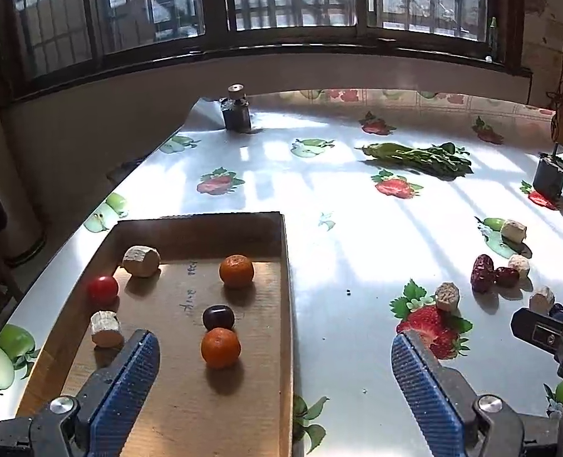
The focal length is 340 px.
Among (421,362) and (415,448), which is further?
(415,448)

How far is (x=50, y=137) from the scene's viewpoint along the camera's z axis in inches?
58.20

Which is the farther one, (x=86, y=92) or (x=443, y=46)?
(x=86, y=92)

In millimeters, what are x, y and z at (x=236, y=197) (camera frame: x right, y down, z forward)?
(-63, -44, 476)

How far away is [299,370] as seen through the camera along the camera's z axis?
0.828ft

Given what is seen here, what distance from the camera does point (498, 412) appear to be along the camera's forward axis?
0.215ft

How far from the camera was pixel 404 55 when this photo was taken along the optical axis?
45.69 inches

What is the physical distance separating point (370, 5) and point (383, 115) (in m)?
0.837

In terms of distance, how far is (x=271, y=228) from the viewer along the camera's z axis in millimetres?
374

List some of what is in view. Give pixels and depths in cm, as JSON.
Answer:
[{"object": "box", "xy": [286, 366], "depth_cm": 23.1}, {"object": "tomato", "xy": [103, 289], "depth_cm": 30.3}, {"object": "dark fruit", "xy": [218, 317], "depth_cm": 27.4}]

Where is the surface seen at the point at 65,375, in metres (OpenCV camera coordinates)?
(-0.193, 0.130, 0.240)

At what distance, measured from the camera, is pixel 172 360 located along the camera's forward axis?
0.849ft

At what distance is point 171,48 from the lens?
4.414ft

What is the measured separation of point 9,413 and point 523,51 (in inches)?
70.79

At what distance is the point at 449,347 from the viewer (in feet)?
0.837

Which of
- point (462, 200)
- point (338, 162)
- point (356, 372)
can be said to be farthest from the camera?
point (338, 162)

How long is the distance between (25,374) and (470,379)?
1.298 ft

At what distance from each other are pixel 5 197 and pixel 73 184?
1.356ft
